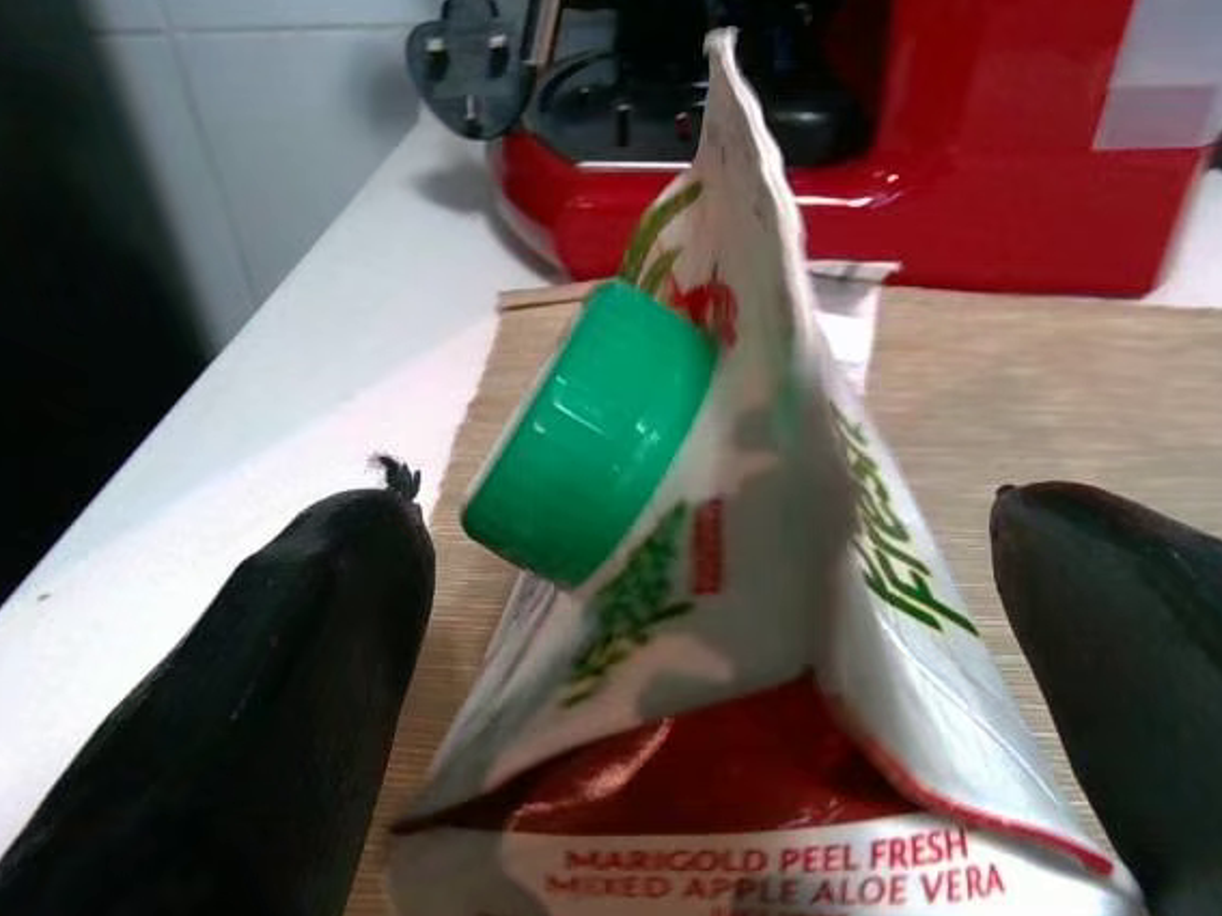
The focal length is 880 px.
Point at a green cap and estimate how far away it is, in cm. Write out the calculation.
Pixel: (585, 455)
Edges: (517, 563), (672, 312)
Size in the image = sqrt((672 - 517)^2 + (563 - 312)^2) = 295 px
Actual size: about 3.3 cm
Depth = focal length * actual size / size in the image = 880 * 3.3 / 295 = 9.8 cm
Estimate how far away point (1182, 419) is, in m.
0.249
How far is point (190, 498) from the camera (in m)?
0.224
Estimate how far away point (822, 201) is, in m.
0.284
